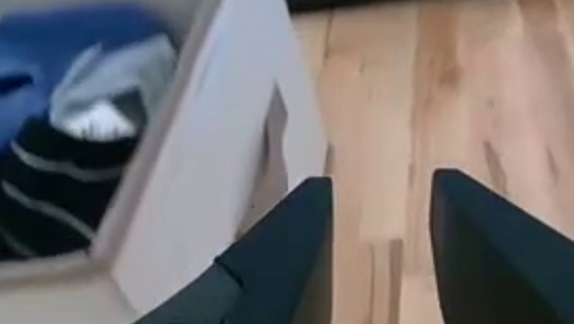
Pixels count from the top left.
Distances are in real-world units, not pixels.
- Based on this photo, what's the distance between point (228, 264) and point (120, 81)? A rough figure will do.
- 35 centimetres or so.
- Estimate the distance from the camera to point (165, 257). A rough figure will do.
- 28 centimetres from the camera.
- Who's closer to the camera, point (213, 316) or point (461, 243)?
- It looks like point (213, 316) is nearer.
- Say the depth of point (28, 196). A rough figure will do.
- Looks like 33 centimetres.
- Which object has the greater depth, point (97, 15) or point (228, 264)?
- Point (97, 15) is the farther one.
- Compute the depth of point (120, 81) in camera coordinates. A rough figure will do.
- Its depth is about 40 centimetres.
